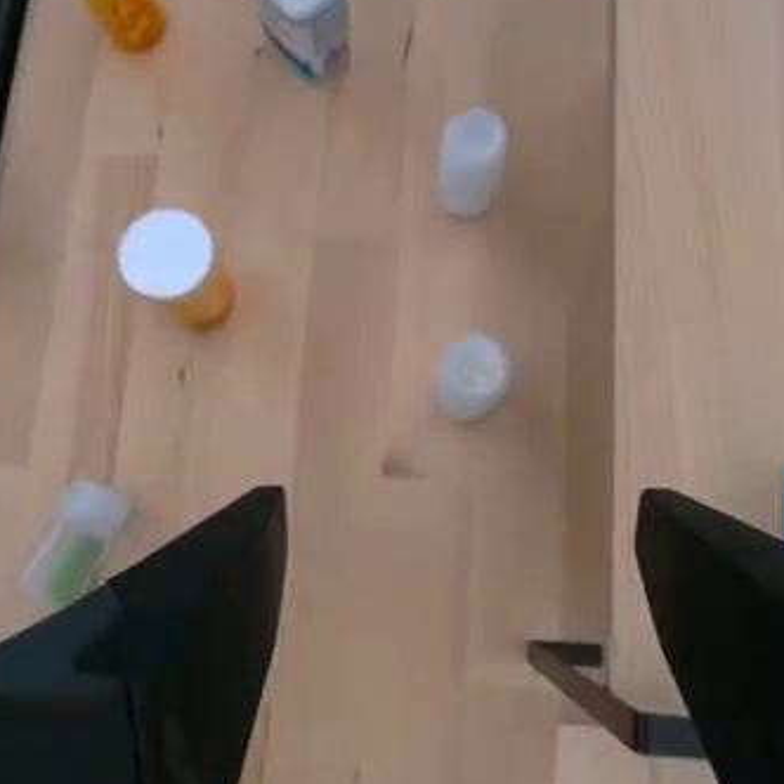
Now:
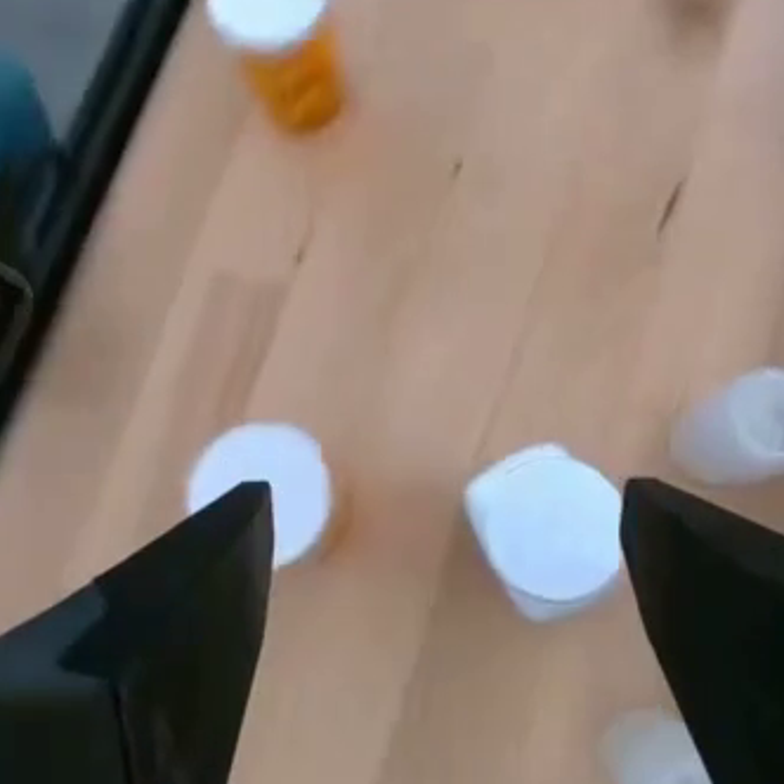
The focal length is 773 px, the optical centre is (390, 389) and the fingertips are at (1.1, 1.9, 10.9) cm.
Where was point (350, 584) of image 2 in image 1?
[242, 357]
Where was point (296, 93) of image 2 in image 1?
[131, 21]
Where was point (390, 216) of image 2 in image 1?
[218, 95]
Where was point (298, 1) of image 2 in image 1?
out of view
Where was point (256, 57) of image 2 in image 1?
out of view
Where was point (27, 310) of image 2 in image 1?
out of view
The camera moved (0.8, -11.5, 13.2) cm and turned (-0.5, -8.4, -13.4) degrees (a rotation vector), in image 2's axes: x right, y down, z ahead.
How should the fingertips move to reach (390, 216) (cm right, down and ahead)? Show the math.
Match in image 1: (218, 95)
Lens distortion: small
Corrected for the turn = (218, 95) rotated by (0.5, 8.4, 13.4) degrees = (405, 73)
Parallax in y = 73 - 216 = -143 px
Pixels from centre = 73 - 389 = -316 px
Depth = (focal length * move down - pixels from centre * move ahead) / parallax = (773 * (-11.5) - (-316) * 13.2) / (-143) = (-8889.5 - (-4171.2)) / (-143) = -4718.3 / (-143) = 33.0 cm
Right of the camera = (x - centre x) * depth / focal length = (390 - 390) * 33.0 / 773 = 0.0 cm
Down from the camera = (y - centre y) * depth / focal length = (216 - 389) * 33.0 / 773 = -7.4 cm
Offset = (right, down, depth) - fingertips = (0.0, -7.4, 33.0) - (1.1, 1.9, 10.9) = (-1.1, -9.3, 22.1) cm
Would the fingertips close on that exact spot? no
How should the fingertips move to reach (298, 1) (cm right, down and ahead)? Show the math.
Match in image 1: out of view, so can't triangulate
Depth ~ 27.1 cm
Right of the camera = (x - centre x) * depth / focal length = (298 - 390) * 27.1 / 773 = -3.2 cm
Down from the camera = (y - centre y) * depth / focal length = (1 - 389) * 27.1 / 773 = -13.6 cm
Offset = (right, down, depth) - fingertips = (-3.2, -13.6, 27.1) - (1.1, 1.9, 10.9) = (-4.3, -15.5, 16.2) cm
Would the fingertips close on that exact spot? no
